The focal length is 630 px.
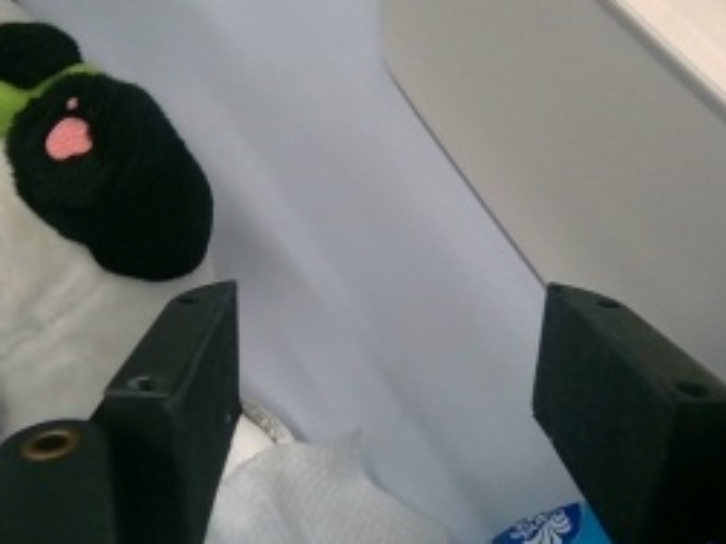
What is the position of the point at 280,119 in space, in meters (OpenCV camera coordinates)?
(-0.044, -0.081, 0.333)

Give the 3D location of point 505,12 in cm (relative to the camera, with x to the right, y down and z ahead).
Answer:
(4.7, -8.7, 21.3)

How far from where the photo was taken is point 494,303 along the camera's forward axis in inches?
11.30

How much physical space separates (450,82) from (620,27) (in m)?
0.11

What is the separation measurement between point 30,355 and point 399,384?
14.5 cm

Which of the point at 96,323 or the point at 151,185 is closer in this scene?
the point at 151,185

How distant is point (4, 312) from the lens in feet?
0.60

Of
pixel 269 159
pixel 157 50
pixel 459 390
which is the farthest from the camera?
pixel 157 50

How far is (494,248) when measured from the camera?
30.0 cm

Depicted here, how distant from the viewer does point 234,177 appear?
317mm

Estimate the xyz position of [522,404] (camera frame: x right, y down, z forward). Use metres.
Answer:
(0.067, 0.056, 0.266)

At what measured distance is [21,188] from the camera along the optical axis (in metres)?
0.17

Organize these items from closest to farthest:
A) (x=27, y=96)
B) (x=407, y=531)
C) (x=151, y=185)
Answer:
1. (x=151, y=185)
2. (x=27, y=96)
3. (x=407, y=531)

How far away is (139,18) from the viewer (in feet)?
1.20

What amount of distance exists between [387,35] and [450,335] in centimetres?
15.6

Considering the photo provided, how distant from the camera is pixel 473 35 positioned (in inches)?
9.48

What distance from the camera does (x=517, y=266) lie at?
29.6cm

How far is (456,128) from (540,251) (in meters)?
0.07

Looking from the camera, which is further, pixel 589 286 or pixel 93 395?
pixel 589 286

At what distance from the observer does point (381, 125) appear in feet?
1.09

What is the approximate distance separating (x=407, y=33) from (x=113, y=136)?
17.1 centimetres

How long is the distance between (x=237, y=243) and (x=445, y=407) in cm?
12.3

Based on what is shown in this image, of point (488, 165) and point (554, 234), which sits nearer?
point (554, 234)
